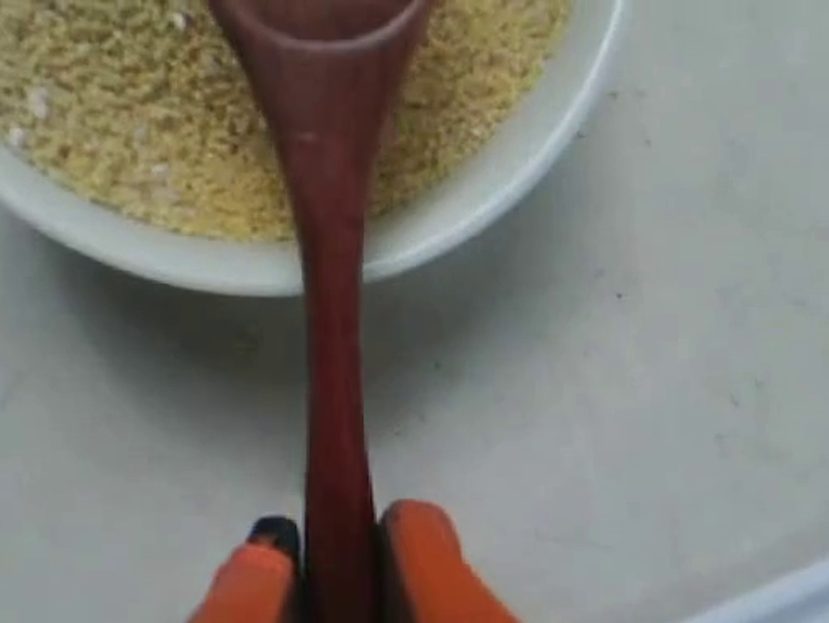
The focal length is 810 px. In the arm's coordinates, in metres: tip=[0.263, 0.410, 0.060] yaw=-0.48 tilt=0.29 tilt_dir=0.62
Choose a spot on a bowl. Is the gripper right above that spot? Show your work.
Bowl: at (492, 181)
Going straight down, the gripper lands at: (346, 587)
Offset right in the picture: about 0.027 m
Offset up in the picture: about 0.063 m
Picture right, in the arm's axes = (cos(yaw), sin(yaw)) = (cos(-0.48), sin(-0.48)) = (0.887, -0.462)
Picture up, in the arm's axes = (-sin(yaw), cos(yaw)) = (0.462, 0.887)
Move = offset right * picture right + offset up * picture up = 0.027 * (0.887, -0.462) + 0.063 * (0.462, 0.887) = (0.053, 0.043) m
Target = tip + move = (0.263, 0.410) + (0.053, 0.043) = (0.316, 0.453) m
Length of the move = sqrt(0.053^2 + 0.043^2) = 0.068 m
Lined up (within 0.02 m)? 0.068 >= 0.02, so no
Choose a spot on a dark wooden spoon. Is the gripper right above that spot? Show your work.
Dark wooden spoon: at (325, 61)
Going straight down, the gripper lands at: (346, 587)
Offset right in the picture: about -0.004 m
Offset up in the picture: about 0.076 m
Picture right, in the arm's axes = (cos(yaw), sin(yaw)) = (cos(-0.48), sin(-0.48)) = (0.887, -0.462)
Picture up, in the arm's axes = (-sin(yaw), cos(yaw)) = (0.462, 0.887)
Move = offset right * picture right + offset up * picture up = -0.004 * (0.887, -0.462) + 0.076 * (0.462, 0.887) = (0.032, 0.069) m
Target = tip + move = (0.263, 0.410) + (0.032, 0.069) = (0.295, 0.479) m
Length of the move = sqrt(0.032^2 + 0.069^2) = 0.076 m
Lined up (within 0.02 m)? 0.076 >= 0.02, so no
